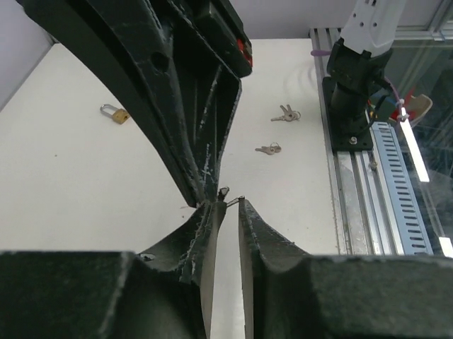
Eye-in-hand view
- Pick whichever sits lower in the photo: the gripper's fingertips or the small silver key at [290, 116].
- the gripper's fingertips
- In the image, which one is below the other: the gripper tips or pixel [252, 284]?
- pixel [252, 284]
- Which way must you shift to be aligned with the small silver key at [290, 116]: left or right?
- right
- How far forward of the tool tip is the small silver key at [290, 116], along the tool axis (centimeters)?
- ~35.2 cm
